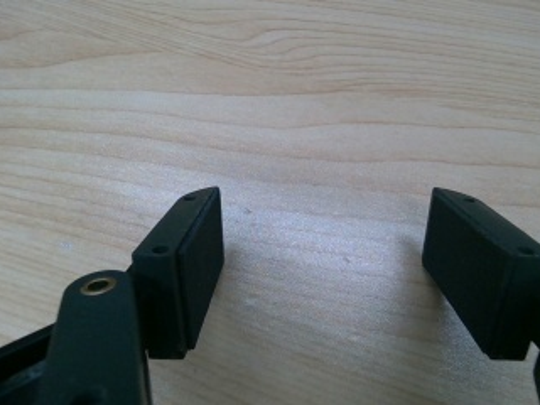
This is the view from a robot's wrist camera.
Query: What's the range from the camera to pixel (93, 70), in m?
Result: 0.151 m from the camera.
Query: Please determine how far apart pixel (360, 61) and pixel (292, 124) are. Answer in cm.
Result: Close to 4.4 cm.
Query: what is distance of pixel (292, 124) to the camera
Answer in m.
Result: 0.133 m or so.
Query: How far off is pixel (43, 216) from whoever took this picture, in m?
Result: About 0.120 m.
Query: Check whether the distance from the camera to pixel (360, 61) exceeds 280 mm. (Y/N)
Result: N
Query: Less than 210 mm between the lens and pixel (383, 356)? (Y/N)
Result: Y
